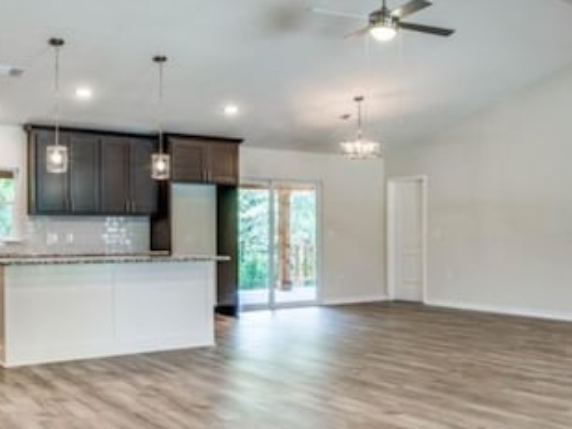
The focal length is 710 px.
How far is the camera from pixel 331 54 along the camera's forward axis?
25.3 ft

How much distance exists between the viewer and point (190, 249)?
1027 centimetres

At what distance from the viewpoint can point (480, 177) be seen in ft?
33.4

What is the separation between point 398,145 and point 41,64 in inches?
236

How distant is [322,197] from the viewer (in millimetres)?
11298

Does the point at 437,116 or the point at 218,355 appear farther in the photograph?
the point at 437,116

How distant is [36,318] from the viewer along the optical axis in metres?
6.63

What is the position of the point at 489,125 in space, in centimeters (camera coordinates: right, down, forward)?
(291, -127, 1003)

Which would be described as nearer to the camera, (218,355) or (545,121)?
(218,355)

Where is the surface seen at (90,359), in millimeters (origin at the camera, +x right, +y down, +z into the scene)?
(-1807, 1350, 6765)

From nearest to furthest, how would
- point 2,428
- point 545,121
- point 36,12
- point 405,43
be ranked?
point 2,428
point 36,12
point 405,43
point 545,121

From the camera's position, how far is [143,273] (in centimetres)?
723

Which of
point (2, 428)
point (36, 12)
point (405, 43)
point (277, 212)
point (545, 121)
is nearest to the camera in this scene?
point (2, 428)

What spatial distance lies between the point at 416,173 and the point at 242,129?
3040 mm

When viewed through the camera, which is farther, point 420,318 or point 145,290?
point 420,318

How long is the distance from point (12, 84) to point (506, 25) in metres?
5.27

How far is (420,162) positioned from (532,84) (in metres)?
2.33

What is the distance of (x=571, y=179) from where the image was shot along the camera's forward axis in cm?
893

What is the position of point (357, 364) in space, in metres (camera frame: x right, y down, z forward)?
(0.64, 1.33, 6.25)

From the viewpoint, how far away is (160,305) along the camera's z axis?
288 inches

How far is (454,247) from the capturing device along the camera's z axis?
34.7 ft

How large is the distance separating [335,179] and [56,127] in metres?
4.38

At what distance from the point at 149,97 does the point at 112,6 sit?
220 cm
